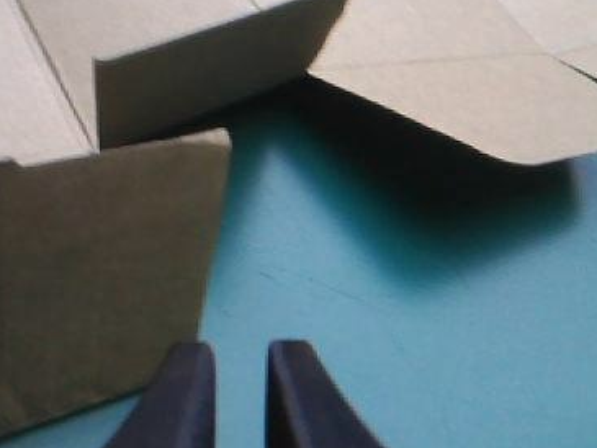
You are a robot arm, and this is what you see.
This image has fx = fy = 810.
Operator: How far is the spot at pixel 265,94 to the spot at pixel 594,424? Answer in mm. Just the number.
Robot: 190
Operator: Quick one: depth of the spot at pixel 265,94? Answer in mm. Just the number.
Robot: 370
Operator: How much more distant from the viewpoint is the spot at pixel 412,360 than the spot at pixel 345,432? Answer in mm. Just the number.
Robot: 213
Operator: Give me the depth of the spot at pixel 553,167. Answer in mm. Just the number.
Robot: 392
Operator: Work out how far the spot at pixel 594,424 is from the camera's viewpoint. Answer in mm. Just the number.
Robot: 309
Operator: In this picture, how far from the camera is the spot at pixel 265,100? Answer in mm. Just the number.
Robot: 368
